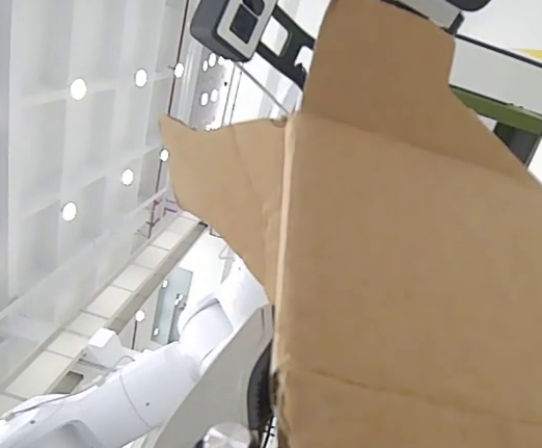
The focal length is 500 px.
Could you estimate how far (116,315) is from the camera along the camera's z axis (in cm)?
669.5

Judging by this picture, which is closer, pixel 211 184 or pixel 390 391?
pixel 390 391

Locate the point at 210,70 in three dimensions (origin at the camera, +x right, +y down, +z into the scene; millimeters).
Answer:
(-922, -2278, 7701)

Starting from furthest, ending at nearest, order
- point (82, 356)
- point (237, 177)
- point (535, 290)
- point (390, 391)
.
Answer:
point (82, 356) → point (237, 177) → point (535, 290) → point (390, 391)

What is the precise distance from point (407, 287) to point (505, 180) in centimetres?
4.9

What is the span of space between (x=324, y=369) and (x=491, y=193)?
0.064 metres

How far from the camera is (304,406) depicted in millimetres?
65

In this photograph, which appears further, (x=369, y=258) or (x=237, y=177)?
(x=237, y=177)

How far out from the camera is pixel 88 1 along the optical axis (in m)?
6.027

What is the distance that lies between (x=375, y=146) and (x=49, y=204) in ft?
21.913

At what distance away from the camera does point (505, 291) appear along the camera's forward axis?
0.286ft

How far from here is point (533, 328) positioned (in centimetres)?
8.2

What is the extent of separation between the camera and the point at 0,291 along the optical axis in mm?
5729

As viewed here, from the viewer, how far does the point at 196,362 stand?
0.589 meters

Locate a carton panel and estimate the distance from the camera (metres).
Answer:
(463, 401), 0.069 metres

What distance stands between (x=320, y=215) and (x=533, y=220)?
51 mm

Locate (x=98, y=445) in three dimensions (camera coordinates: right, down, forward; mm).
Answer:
(-217, 267, 584)

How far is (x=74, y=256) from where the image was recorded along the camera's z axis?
22.326 feet
